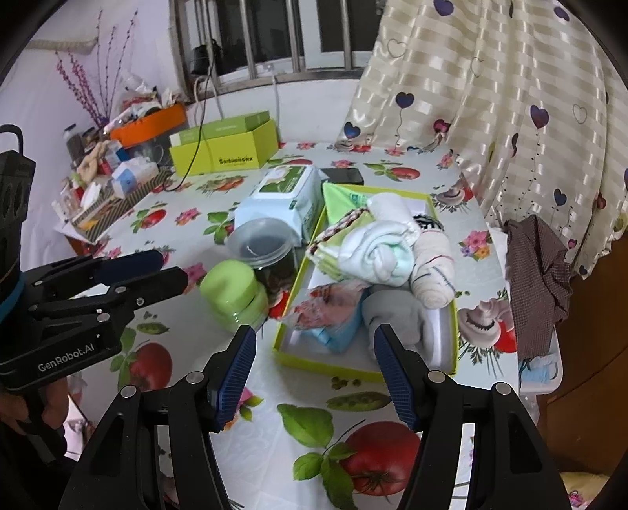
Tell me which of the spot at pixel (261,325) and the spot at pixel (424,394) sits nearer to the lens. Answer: The spot at pixel (424,394).
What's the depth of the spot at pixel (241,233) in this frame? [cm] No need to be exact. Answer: 26 cm.
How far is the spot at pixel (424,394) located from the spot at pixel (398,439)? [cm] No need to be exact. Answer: 13 cm.
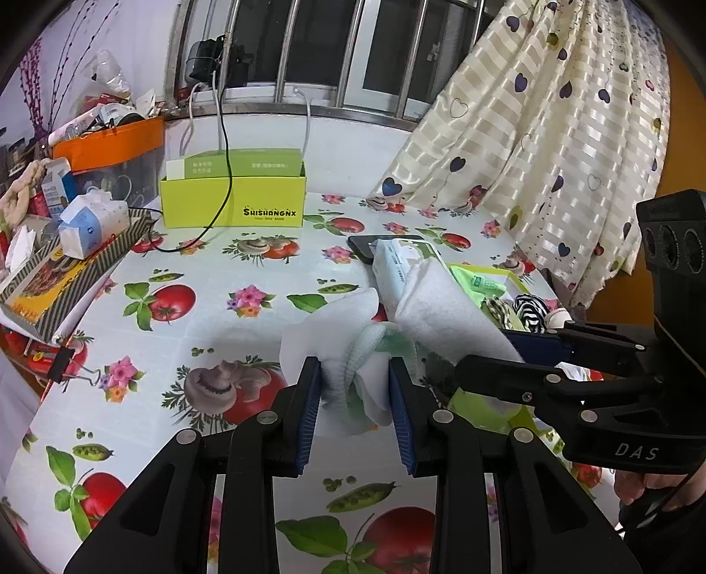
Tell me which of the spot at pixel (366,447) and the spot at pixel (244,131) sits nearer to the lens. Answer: The spot at pixel (366,447).
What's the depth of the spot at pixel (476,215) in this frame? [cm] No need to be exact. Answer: 61 cm.
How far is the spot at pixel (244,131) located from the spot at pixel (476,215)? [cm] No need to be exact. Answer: 60 cm.
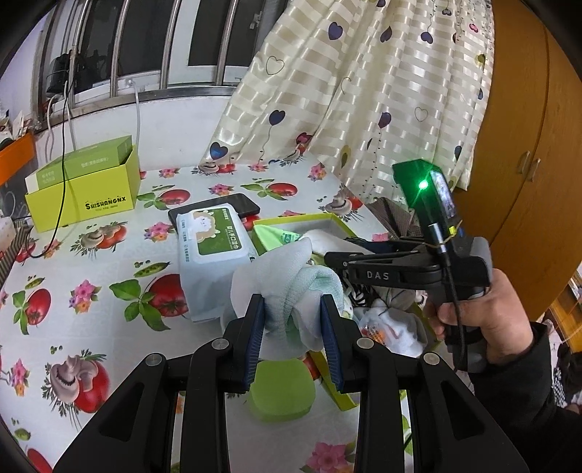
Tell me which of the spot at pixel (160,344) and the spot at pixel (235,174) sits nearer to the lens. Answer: The spot at pixel (160,344).
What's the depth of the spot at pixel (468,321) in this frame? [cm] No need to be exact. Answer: 13 cm.
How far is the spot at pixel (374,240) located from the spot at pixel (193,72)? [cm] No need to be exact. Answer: 61 cm.
